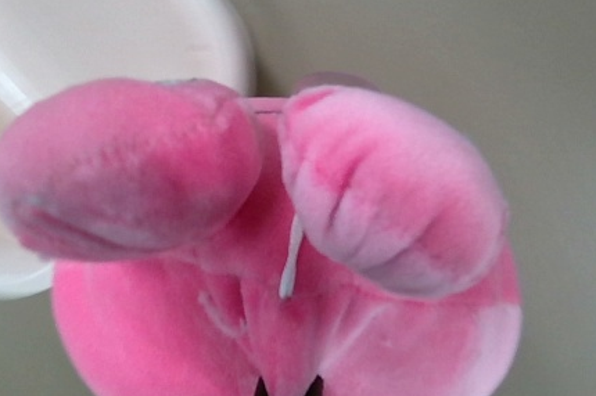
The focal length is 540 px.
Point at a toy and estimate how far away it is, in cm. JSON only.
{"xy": [237, 240], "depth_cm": 14.2}
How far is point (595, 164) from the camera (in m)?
0.420
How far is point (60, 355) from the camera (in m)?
0.518
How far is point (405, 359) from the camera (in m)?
0.151
